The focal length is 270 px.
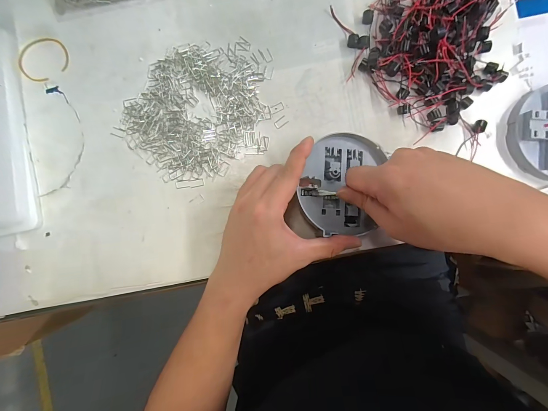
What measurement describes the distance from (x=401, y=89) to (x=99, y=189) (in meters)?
0.355

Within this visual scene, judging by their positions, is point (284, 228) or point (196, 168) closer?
point (284, 228)

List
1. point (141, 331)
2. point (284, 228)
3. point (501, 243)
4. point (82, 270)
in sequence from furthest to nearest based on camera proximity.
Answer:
point (141, 331) → point (82, 270) → point (284, 228) → point (501, 243)

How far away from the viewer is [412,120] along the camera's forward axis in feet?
0.969

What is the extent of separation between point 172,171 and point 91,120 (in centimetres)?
11.2

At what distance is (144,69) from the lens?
1.006ft

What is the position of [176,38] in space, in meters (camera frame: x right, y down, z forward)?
(-0.112, -0.192, 0.306)

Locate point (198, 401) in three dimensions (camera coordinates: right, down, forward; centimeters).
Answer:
(-7.9, 20.2, 27.5)

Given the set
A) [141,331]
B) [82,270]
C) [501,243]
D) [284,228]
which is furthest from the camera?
[141,331]

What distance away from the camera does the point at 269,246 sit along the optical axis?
229mm

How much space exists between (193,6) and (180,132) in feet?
0.484

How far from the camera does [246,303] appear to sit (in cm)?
24.2

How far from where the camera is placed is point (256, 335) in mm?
398

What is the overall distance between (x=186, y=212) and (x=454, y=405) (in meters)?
0.384

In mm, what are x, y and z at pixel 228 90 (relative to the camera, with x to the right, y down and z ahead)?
(-51, -130, 300)

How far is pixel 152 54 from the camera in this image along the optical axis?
1.005 feet

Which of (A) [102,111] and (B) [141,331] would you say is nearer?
(A) [102,111]

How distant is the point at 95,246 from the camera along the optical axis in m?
0.299

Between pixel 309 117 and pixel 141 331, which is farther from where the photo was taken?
pixel 141 331

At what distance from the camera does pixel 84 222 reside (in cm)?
30.1

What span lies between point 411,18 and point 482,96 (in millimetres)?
115

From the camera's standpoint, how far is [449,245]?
18.8cm

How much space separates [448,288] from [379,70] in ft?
1.177
